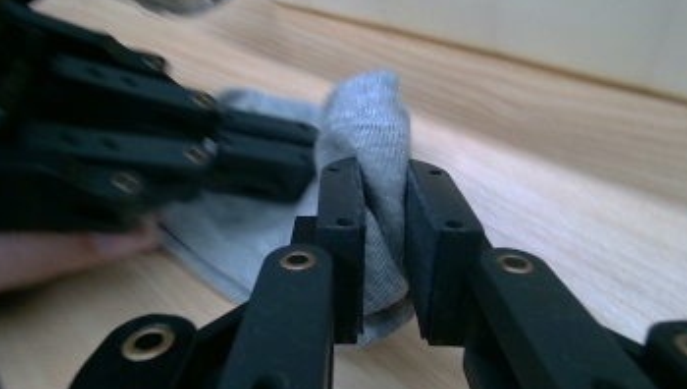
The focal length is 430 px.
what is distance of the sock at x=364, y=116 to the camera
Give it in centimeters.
Roughly 9.9 cm from the viewpoint.

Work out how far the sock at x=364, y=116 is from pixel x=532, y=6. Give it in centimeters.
It's about 9.2 cm.

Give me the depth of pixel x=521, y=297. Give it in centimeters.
It's roughly 6.2 cm from the lens.

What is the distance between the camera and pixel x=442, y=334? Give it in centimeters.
Around 8.0 cm.

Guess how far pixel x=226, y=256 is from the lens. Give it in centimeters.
Estimated at 16.1 cm.

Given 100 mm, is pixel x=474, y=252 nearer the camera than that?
yes

